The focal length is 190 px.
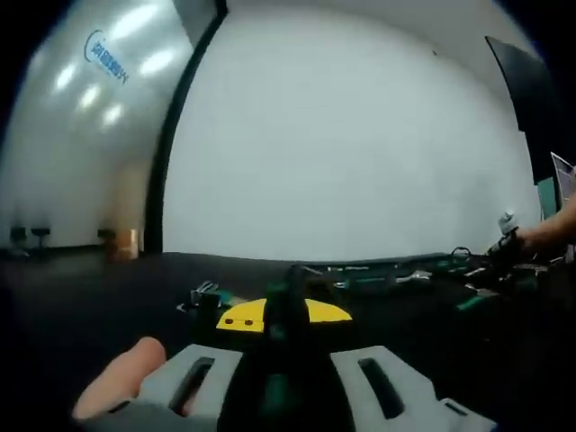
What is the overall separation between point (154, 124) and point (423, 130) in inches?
46.94

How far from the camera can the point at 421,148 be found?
700mm

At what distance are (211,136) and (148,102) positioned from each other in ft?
1.00

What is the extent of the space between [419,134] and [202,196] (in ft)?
3.26

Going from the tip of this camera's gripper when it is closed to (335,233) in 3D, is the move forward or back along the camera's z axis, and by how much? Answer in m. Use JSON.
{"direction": "forward", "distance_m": 0.530}

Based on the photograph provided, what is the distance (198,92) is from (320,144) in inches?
23.50

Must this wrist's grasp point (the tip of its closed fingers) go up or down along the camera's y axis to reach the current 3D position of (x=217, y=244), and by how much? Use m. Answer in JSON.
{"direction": "down", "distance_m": 0.048}

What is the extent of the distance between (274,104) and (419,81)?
36.24 inches

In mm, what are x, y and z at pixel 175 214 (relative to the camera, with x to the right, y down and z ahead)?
(-434, -5, 616)

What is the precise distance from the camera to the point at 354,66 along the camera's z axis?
2.293 feet

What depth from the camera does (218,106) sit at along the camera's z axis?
0.65 metres

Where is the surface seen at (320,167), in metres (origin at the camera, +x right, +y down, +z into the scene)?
(0.104, -0.171, 0.661)

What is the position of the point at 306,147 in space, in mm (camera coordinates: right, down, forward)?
(53, -249, 661)

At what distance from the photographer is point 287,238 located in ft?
2.11

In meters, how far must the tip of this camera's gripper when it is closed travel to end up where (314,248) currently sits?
0.53

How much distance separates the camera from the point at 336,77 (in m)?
0.69

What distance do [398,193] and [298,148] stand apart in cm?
43.4

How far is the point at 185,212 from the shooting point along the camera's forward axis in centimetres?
62.0

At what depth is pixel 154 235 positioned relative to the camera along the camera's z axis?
1.902 ft

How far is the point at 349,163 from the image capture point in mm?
670

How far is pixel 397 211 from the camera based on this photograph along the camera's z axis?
0.68 meters

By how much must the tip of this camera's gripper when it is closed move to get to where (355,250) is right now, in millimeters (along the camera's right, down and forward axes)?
(231, 75, 532)
